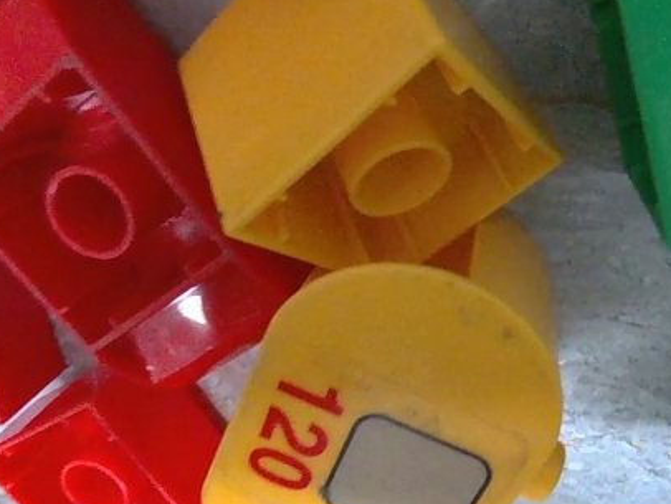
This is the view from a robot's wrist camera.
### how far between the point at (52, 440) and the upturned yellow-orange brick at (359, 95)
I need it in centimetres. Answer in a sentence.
In the real scene, the point at (52, 440) and the upturned yellow-orange brick at (359, 95) are separated by 8.3cm, point to point.

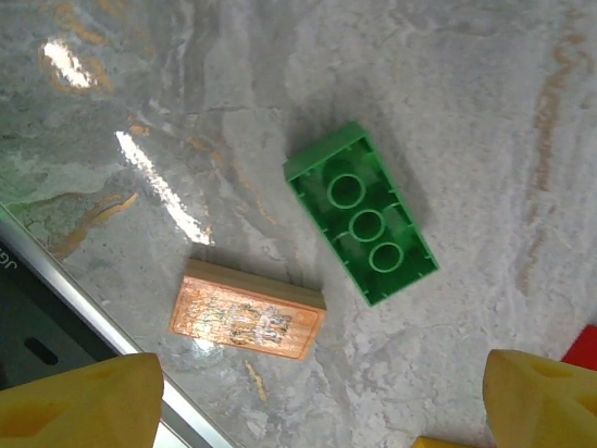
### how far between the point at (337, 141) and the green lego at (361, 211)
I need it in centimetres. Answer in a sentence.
In the real scene, the point at (337, 141) and the green lego at (361, 211) are separated by 2.6cm, point to point.

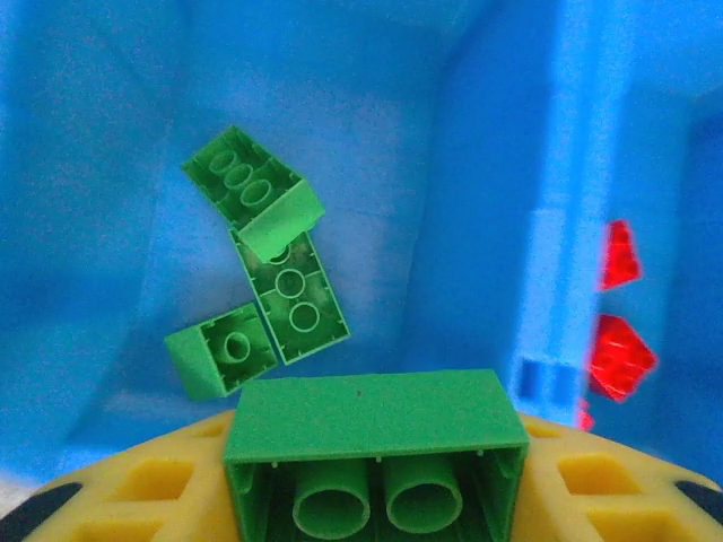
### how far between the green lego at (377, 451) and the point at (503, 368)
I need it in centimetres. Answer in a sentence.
In the real scene, the green lego at (377, 451) and the point at (503, 368) are separated by 7.1cm, point to point.

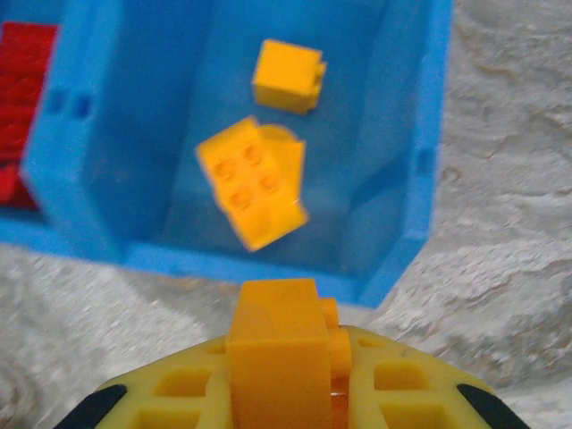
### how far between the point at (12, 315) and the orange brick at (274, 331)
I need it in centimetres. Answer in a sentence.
In the real scene, the point at (12, 315) and the orange brick at (274, 331) are separated by 25.6cm, point to point.

